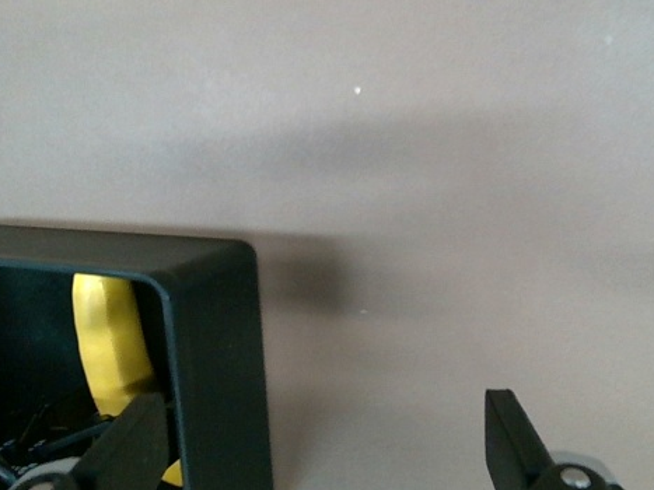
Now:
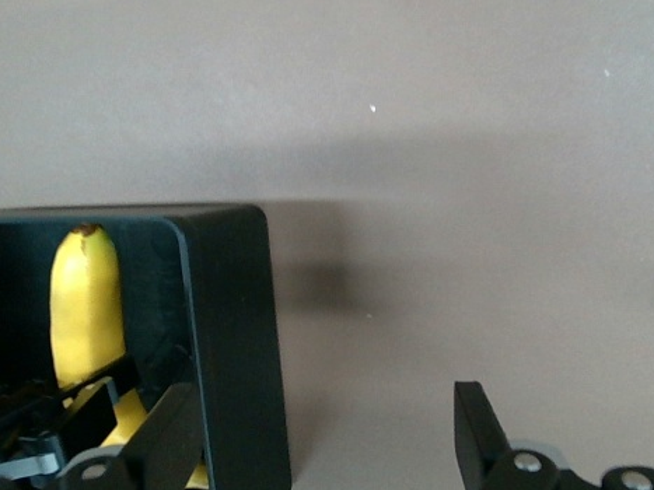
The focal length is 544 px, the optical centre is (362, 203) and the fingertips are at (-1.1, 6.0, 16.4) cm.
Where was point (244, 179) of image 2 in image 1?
[225, 172]
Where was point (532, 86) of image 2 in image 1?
[529, 57]
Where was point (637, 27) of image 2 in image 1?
out of view
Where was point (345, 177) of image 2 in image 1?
[331, 165]
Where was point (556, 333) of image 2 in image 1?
[566, 322]
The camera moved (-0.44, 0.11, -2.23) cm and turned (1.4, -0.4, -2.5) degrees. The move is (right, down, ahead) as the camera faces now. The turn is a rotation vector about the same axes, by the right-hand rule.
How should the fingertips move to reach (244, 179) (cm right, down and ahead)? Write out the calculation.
Same point in image 1: (225, 172)
Lens distortion: small
With the camera's turn undone = (225, 172) rotated by (-1.4, 0.4, 2.5) degrees = (230, 180)
Parallax in x = 230 − 244 = -14 px
Pixels from centre = 230 − 362 = -132 px
Depth = (focal length × move right − pixels from centre × move ahead) / parallax = (544 × (-0.44) − (-132) × (-2.23)) / (-14) = (-239.36 − 294.36) / (-14) = -533.72 / (-14) = 38.1 cm
Right of the camera = (x − centre x) × depth / focal length = (244 − 362) × 38.1 / 544 = -8.3 cm
Down from the camera = (y − centre y) × depth / focal length = (179 − 203) × 38.1 / 544 = -1.7 cm
From the fingertips = (right, down, depth) − fingertips = (-8.3, -1.7, 38.1) − (-1.1, 6.0, 16.4) = (-7.2, -7.7, 21.7) cm
Between the fingers? no
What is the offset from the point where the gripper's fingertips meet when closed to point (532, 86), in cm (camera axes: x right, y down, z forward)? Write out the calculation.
Same point in image 1: (529, 57)
Lens distortion: small
With the camera's turn undone = (529, 57) rotated by (-1.4, 0.4, 2.5) degrees = (538, 78)
Parallax in y = 78 − 86 = -8 px, too small to triangulate
Depth ≈ 30.6 cm
Right of the camera ≈ 9.7 cm
Down from the camera ≈ -6.7 cm
From the fingertips = (right, down, depth) − fingertips = (9.7, -6.7, 30.6) − (-1.1, 6.0, 16.4) = (10.8, -12.7, 14.2) cm
Between the fingers? no
